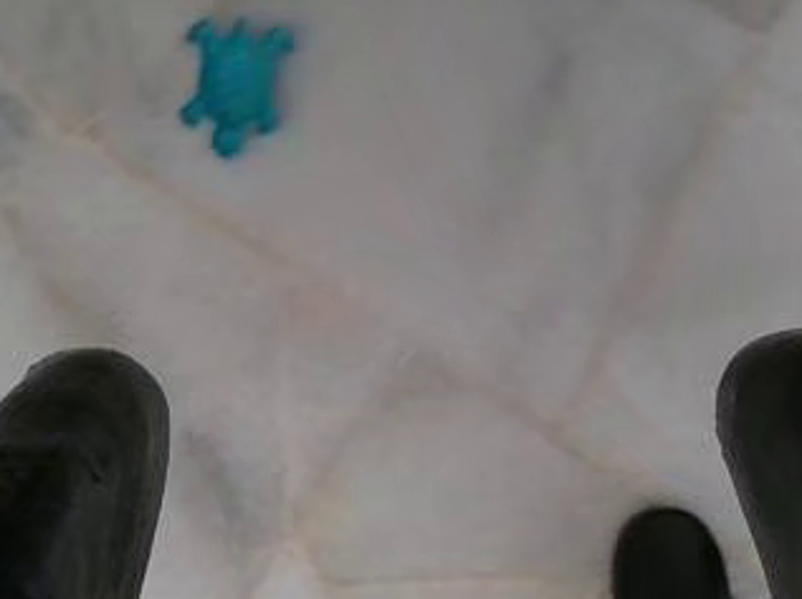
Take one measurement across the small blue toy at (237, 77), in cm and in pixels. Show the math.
Real size ~ 8.9 cm
Opposite edges: (230, 158), (243, 22)
Apparent size = sqrt((243 - 230)**2 + (158 - 22)**2) = 137 px
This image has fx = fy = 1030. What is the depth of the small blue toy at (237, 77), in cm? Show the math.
Depth = focal length * real size / apparent size = 1030 * 8.9 / 137 = 66.9 cm
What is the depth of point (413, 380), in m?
0.654
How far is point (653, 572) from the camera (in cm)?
61.0
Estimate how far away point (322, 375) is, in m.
0.661
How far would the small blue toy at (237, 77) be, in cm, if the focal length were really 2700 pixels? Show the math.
Depth = focal length * real size / apparent size = 2700 * 8.9 / 137 = 175.4 cm
